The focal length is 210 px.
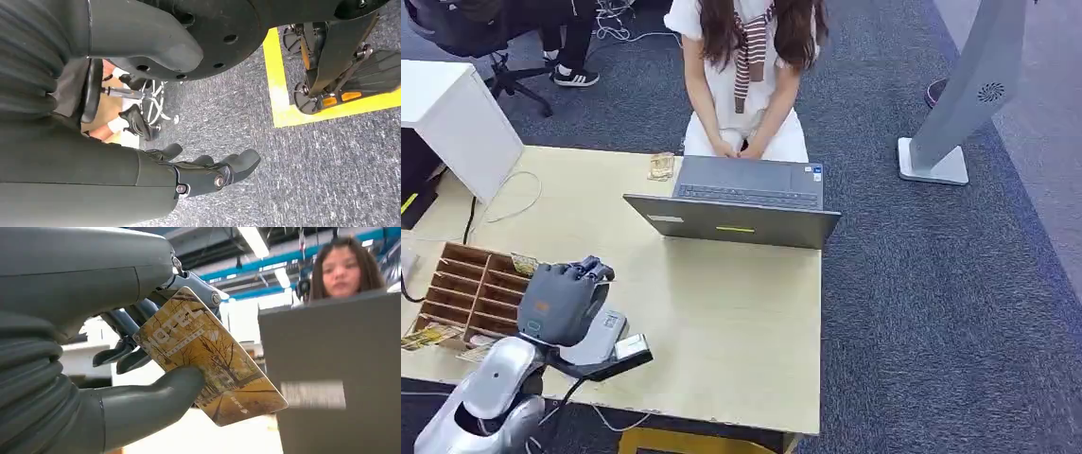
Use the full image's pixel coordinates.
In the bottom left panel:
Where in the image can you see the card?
(208, 364)

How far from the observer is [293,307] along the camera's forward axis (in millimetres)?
250
